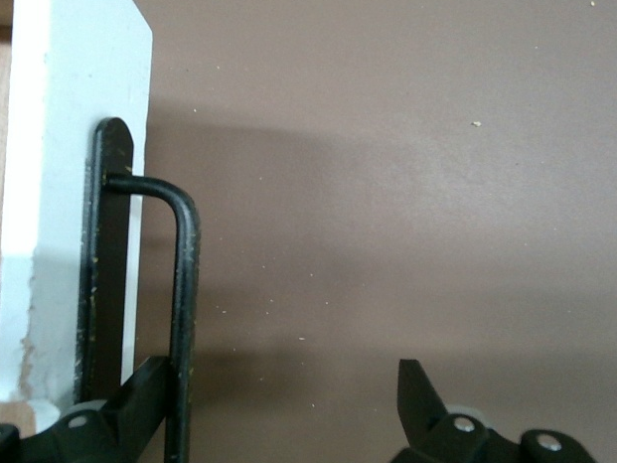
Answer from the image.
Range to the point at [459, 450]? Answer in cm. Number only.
9.5

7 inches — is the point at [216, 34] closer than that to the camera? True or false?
false

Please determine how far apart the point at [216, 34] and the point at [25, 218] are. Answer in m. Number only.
0.230

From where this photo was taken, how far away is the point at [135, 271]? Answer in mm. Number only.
179

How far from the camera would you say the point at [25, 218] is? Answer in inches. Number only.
4.6

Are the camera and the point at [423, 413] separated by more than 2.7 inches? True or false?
true

